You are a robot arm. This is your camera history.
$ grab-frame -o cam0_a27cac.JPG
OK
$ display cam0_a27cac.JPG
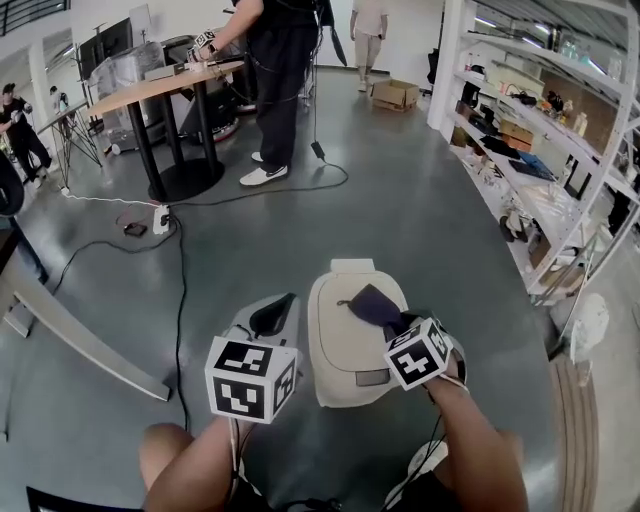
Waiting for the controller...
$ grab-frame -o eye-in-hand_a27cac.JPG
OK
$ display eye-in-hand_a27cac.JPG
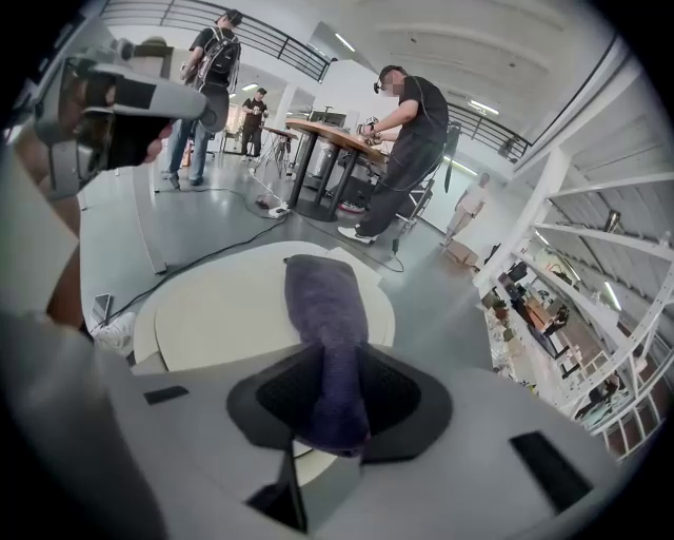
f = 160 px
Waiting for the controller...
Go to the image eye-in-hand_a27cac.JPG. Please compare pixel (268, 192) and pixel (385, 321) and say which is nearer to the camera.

pixel (385, 321)

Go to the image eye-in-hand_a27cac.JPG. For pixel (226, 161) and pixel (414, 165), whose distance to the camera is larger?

pixel (226, 161)

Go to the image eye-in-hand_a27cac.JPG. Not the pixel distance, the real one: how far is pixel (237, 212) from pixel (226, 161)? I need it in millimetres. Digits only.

2648

